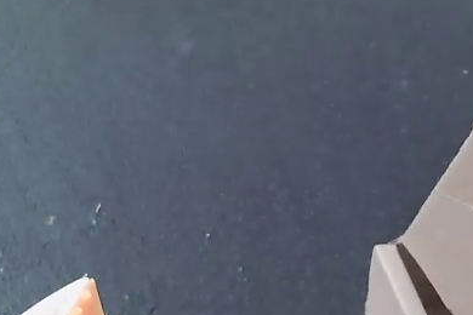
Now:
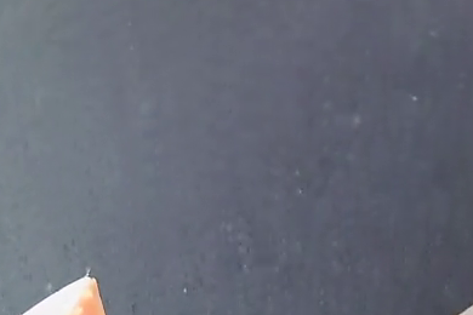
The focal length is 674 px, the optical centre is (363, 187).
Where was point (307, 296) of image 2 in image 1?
[342, 250]
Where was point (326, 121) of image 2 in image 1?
[371, 83]
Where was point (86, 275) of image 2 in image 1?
[97, 211]
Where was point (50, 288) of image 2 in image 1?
[53, 223]
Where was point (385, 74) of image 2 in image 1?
[431, 46]
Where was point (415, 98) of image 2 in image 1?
[460, 72]
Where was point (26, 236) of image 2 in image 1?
[34, 165]
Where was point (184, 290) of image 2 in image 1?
[208, 233]
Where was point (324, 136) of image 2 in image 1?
[368, 96]
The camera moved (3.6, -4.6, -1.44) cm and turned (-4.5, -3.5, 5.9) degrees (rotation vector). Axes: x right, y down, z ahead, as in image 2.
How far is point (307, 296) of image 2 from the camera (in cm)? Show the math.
Same point in image 1: (342, 250)
Lens distortion: small
Without the rotation = (342, 250) rotated by (4.5, 3.5, -5.9) degrees = (387, 197)
Disparity in y = 197 - 296 = -99 px
Pixels from centre = 197 - 187 = 10 px
Depth = (focal length · move down - pixels from centre · move ahead) / disparity = (674 · (-4.6) - 10 · (-1.44)) / (-99) = (-3100.4 - (-14.4)) / (-99) = -3086 / (-99) = 31.2 cm
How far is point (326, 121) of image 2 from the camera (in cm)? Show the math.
Same point in image 1: (371, 83)
Lens distortion: small
Without the rotation = (371, 83) rotated by (4.5, 3.5, -5.9) degrees = (399, 25)
Disparity in y = 25 - 121 = -96 px
Pixels from centre = 25 - 187 = -162 px
Depth = (focal length · move down - pixels from centre · move ahead) / disparity = (674 · (-4.6) - (-162) · (-1.44)) / (-96) = (-3100.4 - 233.28) / (-96) = -3333.68 / (-96) = 34.7 cm
